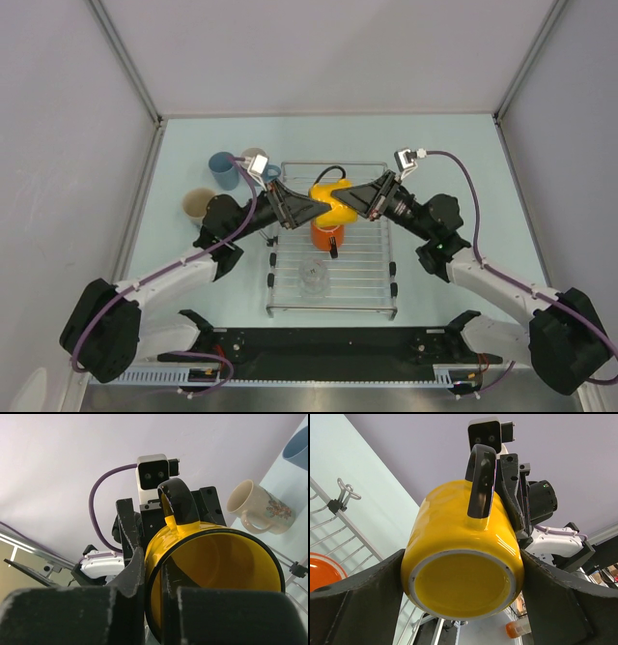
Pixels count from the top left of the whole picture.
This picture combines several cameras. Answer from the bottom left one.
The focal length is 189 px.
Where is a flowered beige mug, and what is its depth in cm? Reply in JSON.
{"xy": [258, 507], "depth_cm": 42.3}
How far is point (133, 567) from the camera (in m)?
0.10
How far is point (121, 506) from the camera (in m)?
0.24
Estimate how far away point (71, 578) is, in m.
0.86
